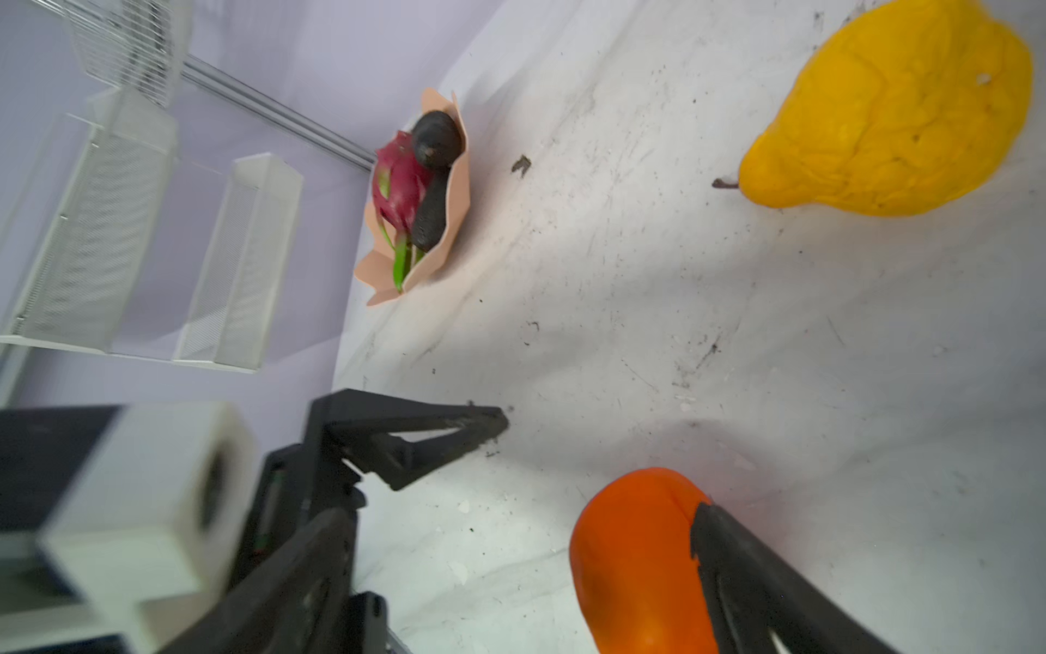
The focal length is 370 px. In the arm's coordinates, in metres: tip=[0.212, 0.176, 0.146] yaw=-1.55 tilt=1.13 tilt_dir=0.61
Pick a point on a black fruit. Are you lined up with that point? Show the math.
Black fruit: at (437, 137)
Going straight down, the gripper lands at: (666, 515)
Error right in the picture ≈ -0.187 m
Error up in the picture ≈ 0.312 m
Picture right, in the arm's axes = (cos(yaw), sin(yaw)) = (cos(-1.55), sin(-1.55)) = (0.021, -1.000)
Picture up, in the arm's axes = (-sin(yaw), cos(yaw)) = (1.000, 0.021)
Move = error right · picture right + error up · picture up = -0.187 · (0.021, -1.000) + 0.312 · (1.000, 0.021) = (0.308, 0.194) m
Target = tip + move = (0.212, 0.176) + (0.308, 0.194) = (0.520, 0.370) m
Distance to move = √(0.308² + 0.194²) = 0.364 m
Lined up (within 0.02 m)? 0.364 ≥ 0.02, so no
